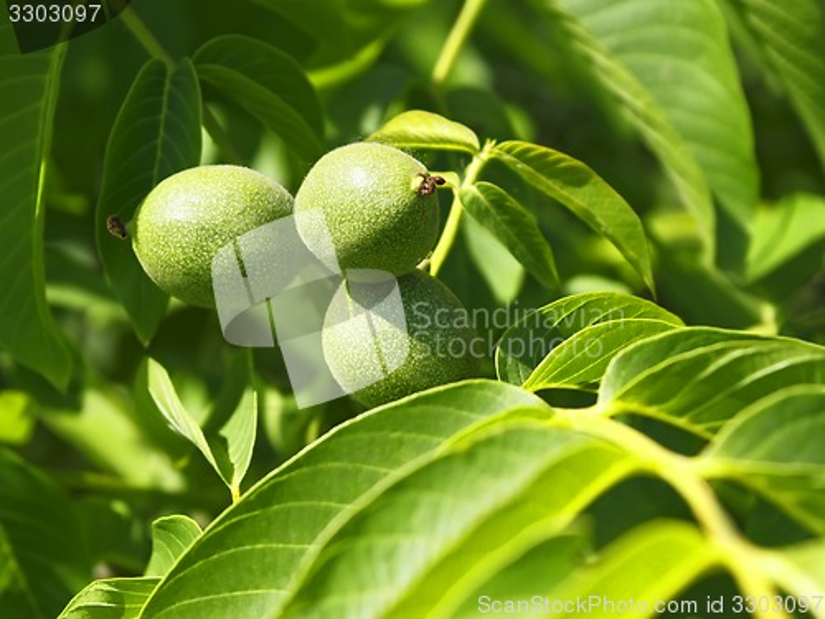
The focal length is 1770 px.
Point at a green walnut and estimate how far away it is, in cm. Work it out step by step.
Pixel: (202, 225)
Opposite edges: (144, 269), (264, 175)
Apparent span = sqrt((264 - 144)^2 + (269 - 175)^2) = 152 px
Actual span ≈ 4.1 cm
Distance from the camera = focal length * actual span / apparent span = 1770 * 4.1 / 152 = 47.7 cm
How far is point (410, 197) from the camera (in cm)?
46.6
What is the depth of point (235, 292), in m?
0.481
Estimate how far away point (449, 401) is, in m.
0.401
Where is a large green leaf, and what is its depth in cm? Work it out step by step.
Pixel: (139, 169)
Opposite edges: (139, 337), (162, 63)
Apparent span = sqrt((162 - 139)^2 + (337 - 63)^2) = 275 px
Actual span ≈ 7.9 cm
Distance from the camera = focal length * actual span / apparent span = 1770 * 7.9 / 275 = 50.8 cm
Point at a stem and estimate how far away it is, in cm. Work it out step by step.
Pixel: (457, 212)
Opposite edges: (431, 274), (487, 142)
Apparent span = sqrt((487 - 431)^2 + (274 - 142)^2) = 143 px
Actual span ≈ 4.2 cm
Distance from the camera = focal length * actual span / apparent span = 1770 * 4.2 / 143 = 52.0 cm
